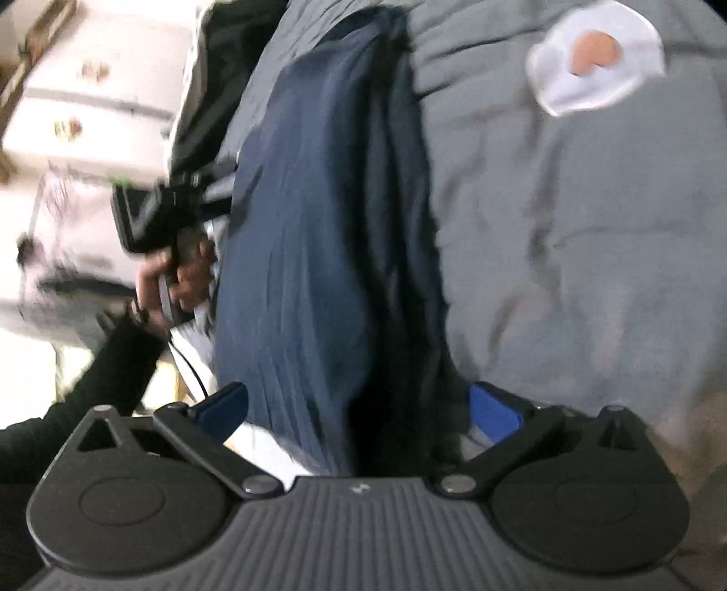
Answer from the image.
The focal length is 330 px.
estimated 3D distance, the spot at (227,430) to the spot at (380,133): 0.152 m.
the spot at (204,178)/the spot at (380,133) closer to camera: The spot at (380,133).
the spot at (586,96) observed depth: 0.093 m.
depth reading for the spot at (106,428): 0.066 m.
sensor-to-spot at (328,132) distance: 0.163 m.
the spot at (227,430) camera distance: 0.103 m.
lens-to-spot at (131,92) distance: 1.468 m.
